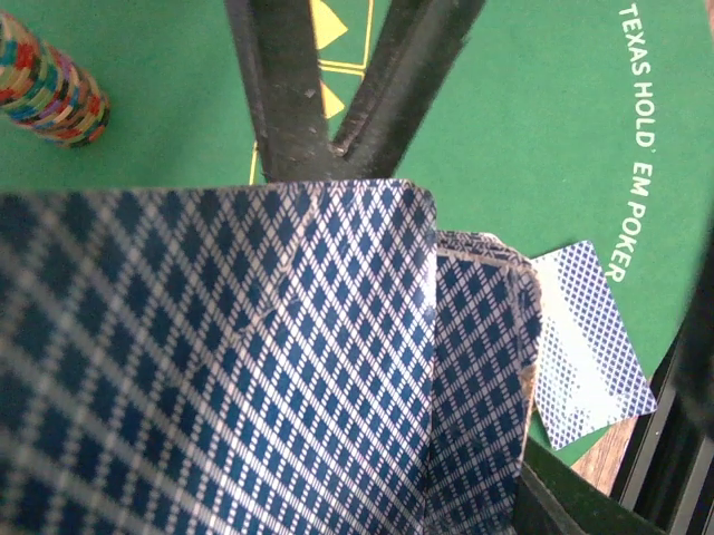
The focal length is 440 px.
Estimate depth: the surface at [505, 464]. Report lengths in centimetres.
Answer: About 6.5 cm
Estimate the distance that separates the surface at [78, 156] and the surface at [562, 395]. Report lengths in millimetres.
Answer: About 287 mm
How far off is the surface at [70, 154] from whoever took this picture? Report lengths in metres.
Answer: About 0.229 m
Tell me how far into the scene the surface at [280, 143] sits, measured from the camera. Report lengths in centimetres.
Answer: About 6.6 cm
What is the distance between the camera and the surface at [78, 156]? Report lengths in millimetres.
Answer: About 229 mm
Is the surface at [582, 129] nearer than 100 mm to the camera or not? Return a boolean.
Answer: False
